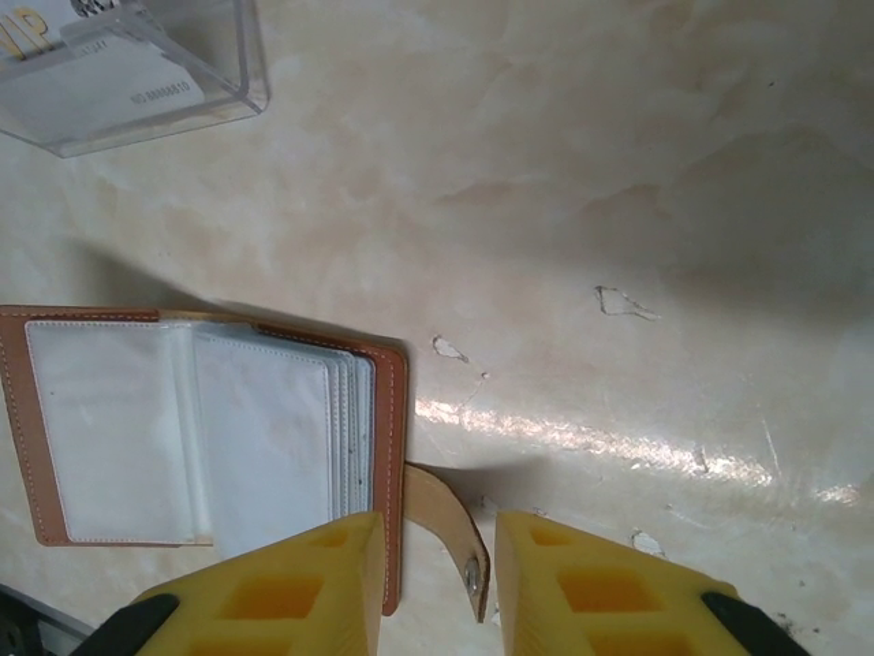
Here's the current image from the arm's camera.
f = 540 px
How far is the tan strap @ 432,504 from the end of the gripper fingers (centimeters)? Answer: 9.0
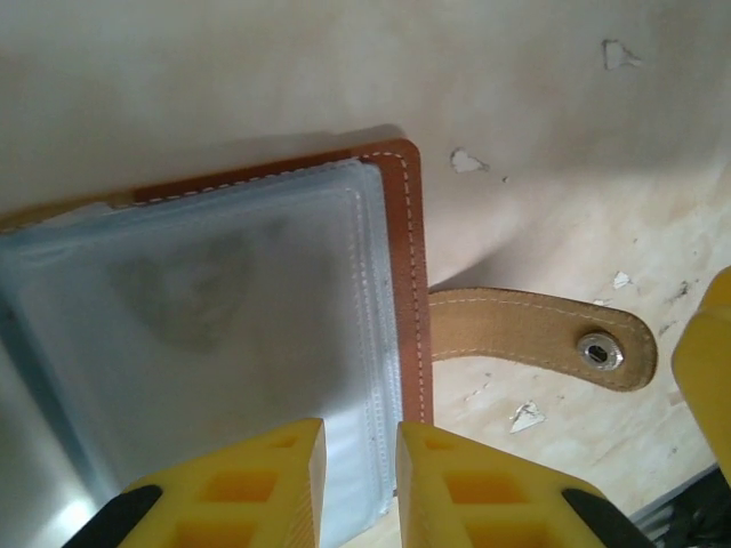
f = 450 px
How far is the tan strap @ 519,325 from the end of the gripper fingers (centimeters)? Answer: 5.2
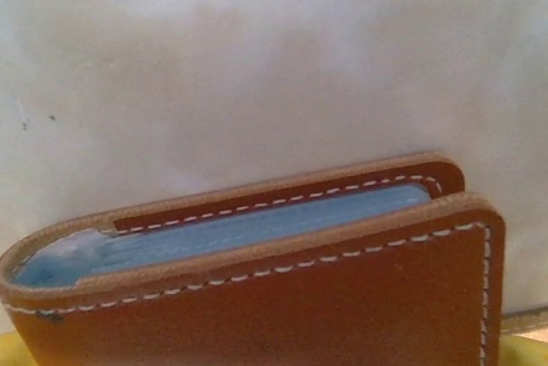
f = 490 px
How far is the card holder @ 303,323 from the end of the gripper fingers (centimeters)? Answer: 2.8
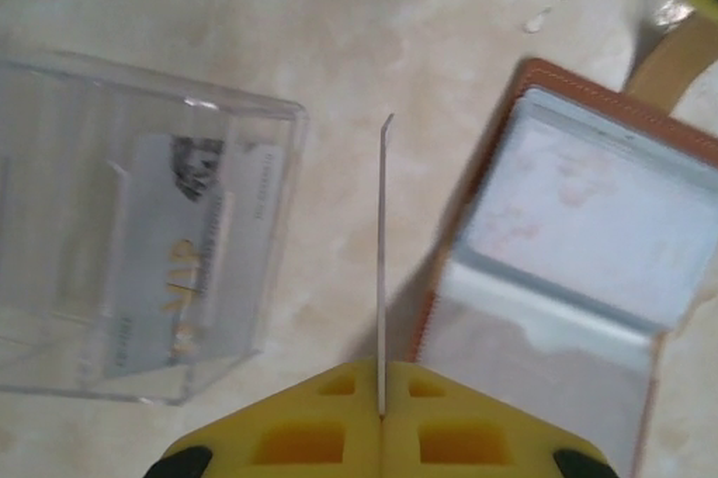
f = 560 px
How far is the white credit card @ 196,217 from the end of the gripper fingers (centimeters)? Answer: 11.8
